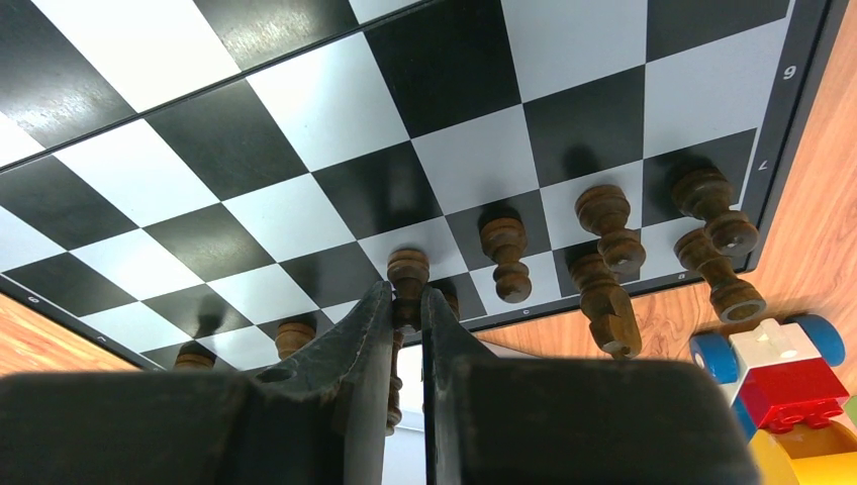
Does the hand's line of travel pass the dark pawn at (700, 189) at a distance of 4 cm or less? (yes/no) No
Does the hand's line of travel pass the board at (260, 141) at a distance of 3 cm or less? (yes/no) No
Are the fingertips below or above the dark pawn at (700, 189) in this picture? Below
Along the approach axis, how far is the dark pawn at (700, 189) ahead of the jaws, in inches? 0.6 in
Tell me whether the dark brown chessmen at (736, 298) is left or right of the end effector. Right
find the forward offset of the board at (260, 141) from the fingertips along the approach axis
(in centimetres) 1.5 cm
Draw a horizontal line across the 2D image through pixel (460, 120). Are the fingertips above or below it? Below
